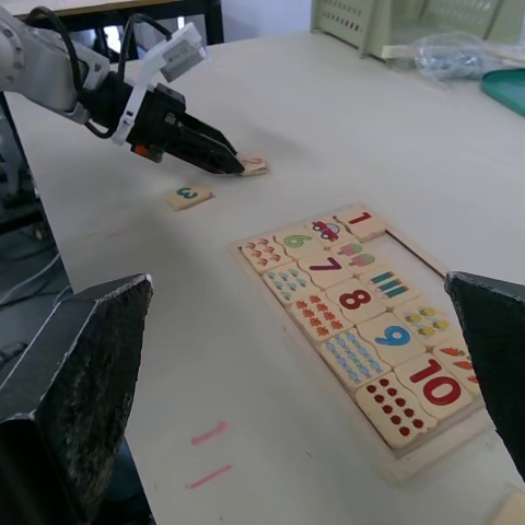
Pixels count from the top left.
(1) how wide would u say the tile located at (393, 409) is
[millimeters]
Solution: 35 mm
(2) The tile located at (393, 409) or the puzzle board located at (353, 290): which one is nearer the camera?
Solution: the tile
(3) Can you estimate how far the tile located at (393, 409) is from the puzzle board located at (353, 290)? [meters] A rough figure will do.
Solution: 0.09 m
